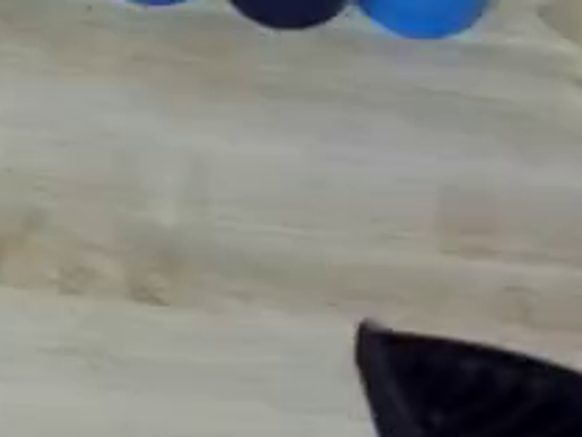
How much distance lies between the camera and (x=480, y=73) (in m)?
0.583

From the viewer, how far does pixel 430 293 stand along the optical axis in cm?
50.8

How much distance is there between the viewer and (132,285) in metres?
0.481

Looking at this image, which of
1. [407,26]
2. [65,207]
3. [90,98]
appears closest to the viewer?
[65,207]

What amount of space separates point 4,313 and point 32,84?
134 millimetres

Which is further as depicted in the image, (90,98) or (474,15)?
(474,15)

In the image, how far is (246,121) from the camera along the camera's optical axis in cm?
54.1

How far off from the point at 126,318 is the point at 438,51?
23.8cm

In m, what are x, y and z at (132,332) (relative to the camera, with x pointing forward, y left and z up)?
(0.469, 0.074, -0.053)

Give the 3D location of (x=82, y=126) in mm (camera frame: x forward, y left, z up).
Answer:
(521, 108, 48)

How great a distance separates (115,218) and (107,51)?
0.105 meters

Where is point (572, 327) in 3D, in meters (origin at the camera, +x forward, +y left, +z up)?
(0.512, -0.131, -0.052)

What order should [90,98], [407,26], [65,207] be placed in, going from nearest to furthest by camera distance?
[65,207]
[90,98]
[407,26]

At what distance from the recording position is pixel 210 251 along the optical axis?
49.8cm

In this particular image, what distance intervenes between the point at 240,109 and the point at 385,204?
0.295ft

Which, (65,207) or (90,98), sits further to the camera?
(90,98)

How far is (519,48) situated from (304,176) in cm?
15.3

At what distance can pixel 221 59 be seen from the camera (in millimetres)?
559

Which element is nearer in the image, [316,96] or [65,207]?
[65,207]

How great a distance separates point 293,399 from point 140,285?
89 mm

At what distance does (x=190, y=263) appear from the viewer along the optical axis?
49.3 cm

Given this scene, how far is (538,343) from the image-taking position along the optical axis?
0.505m

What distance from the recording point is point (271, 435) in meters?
0.456
